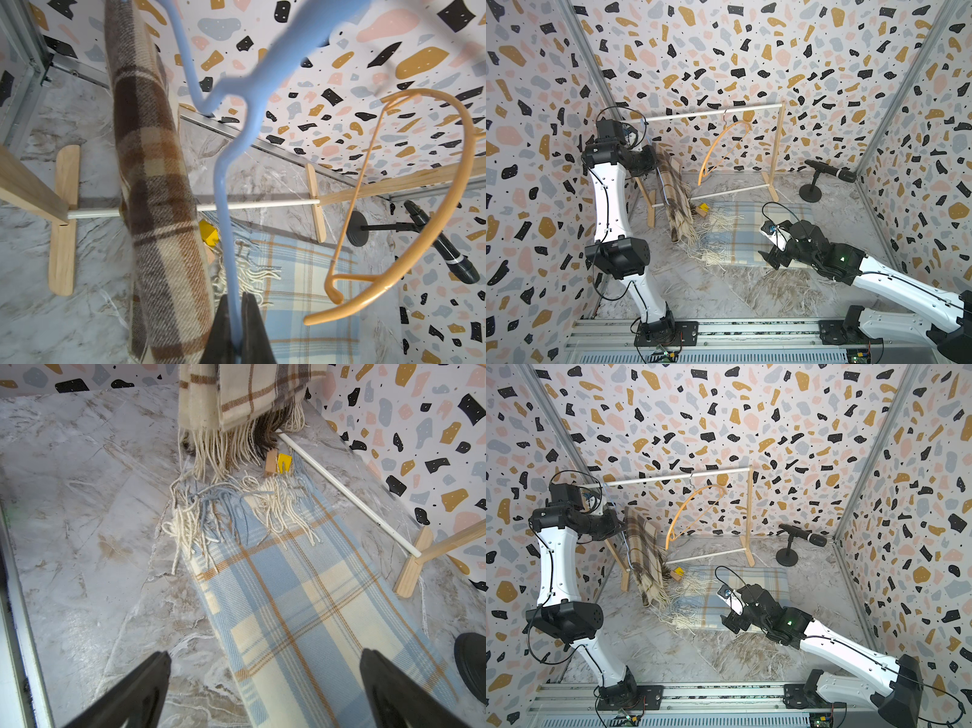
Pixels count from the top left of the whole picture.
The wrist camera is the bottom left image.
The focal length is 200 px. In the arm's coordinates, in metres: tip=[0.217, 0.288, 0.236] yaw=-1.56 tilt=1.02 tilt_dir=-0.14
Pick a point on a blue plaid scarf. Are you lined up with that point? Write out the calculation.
Blue plaid scarf: pixel (295, 609)
Going straight down, the gripper lands at: (231, 670)
Error right in the image ≈ 0.092 m
Error up in the image ≈ 0.079 m
Image right, in the arm's axes = (cos(yaw), sin(yaw)) = (cos(-1.56), sin(-1.56)) = (0.011, -1.000)
Image up, in the arm's axes = (-sin(yaw), cos(yaw)) = (1.000, 0.011)
Move = error right * image right + error up * image up = 0.092 * (0.011, -1.000) + 0.079 * (1.000, 0.011) = (0.080, -0.091) m
New position = tip + move = (0.217, 0.288) + (0.080, -0.091) = (0.297, 0.197) m
Length of the move = sqrt(0.080^2 + (-0.091)^2) = 0.121 m
Lined up (within 0.02 m)? 0.121 >= 0.02, so no
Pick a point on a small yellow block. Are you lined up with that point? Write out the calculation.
Small yellow block: pixel (284, 462)
Going straight down, the gripper lands at: (231, 670)
Error right in the image ≈ 0.078 m
Error up in the image ≈ 0.374 m
Image right, in the arm's axes = (cos(yaw), sin(yaw)) = (cos(-1.56), sin(-1.56)) = (0.011, -1.000)
Image up, in the arm's axes = (-sin(yaw), cos(yaw)) = (1.000, 0.011)
Move = error right * image right + error up * image up = 0.078 * (0.011, -1.000) + 0.374 * (1.000, 0.011) = (0.375, -0.074) m
New position = tip + move = (0.217, 0.288) + (0.375, -0.074) = (0.592, 0.214) m
Length of the move = sqrt(0.375^2 + (-0.074)^2) = 0.382 m
Lined up (within 0.02 m)? 0.382 >= 0.02, so no
